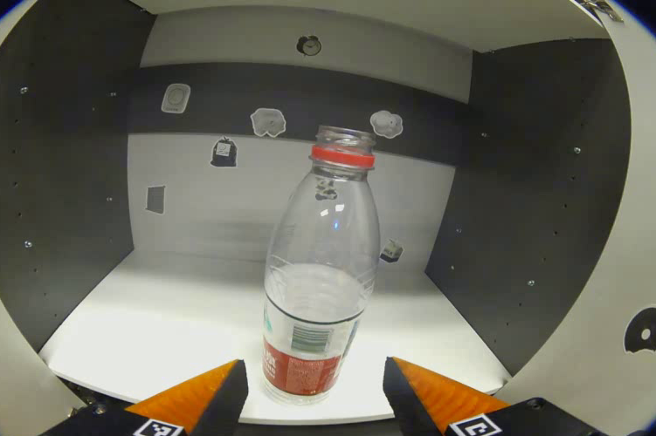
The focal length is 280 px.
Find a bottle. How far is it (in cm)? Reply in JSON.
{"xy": [325, 246], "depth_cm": 12.5}
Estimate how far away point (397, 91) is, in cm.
32.3
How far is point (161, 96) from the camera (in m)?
0.293
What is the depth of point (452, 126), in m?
0.348
